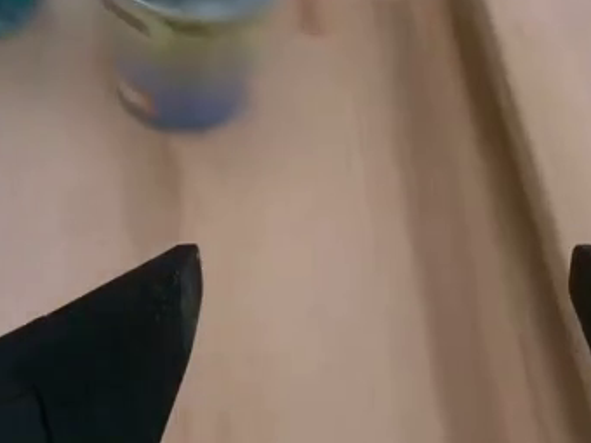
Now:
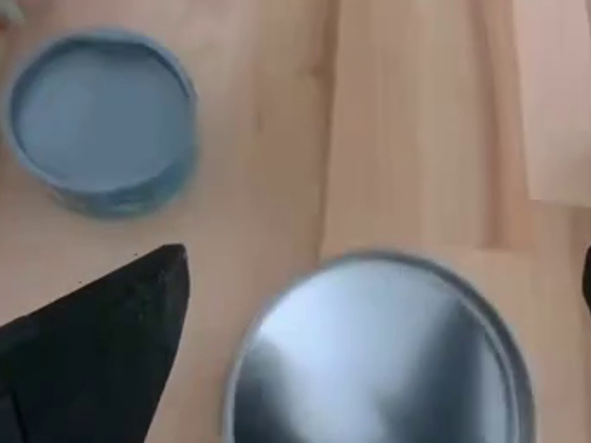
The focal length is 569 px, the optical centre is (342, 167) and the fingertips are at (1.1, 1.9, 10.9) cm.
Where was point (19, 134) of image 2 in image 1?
out of view
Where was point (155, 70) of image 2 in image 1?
out of view
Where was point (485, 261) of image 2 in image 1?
[304, 41]
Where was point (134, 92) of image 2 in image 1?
out of view
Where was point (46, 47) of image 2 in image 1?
out of view
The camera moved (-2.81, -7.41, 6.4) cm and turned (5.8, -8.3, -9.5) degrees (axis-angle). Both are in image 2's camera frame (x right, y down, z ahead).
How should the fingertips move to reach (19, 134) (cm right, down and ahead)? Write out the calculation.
Same point in image 1: out of view, so can't triangulate
Estimated depth ≈ 19.6 cm
Right of the camera = (x - centre x) · depth / focal length = (19 - 342) · 19.6 / 569 = -11.1 cm
Down from the camera = (y - centre y) · depth / focal length = (134 - 167) · 19.6 / 569 = -1.1 cm
Offset = (right, down, depth) - fingertips = (-11.1, -1.1, 19.6) - (1.1, 1.9, 10.9) = (-12.2, -3.0, 8.7) cm
Between the fingers? no
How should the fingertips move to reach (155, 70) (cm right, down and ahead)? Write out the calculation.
Same point in image 1: out of view, so can't triangulate
Estimated depth ≈ 21.6 cm
Right of the camera = (x - centre x) · depth / focal length = (155 - 342) · 21.6 / 569 = -7.1 cm
Down from the camera = (y - centre y) · depth / focal length = (70 - 167) · 21.6 / 569 = -3.7 cm
Offset = (right, down, depth) - fingertips = (-7.1, -3.7, 21.6) - (1.1, 1.9, 10.9) = (-8.2, -5.6, 10.7) cm
Between the fingers? no
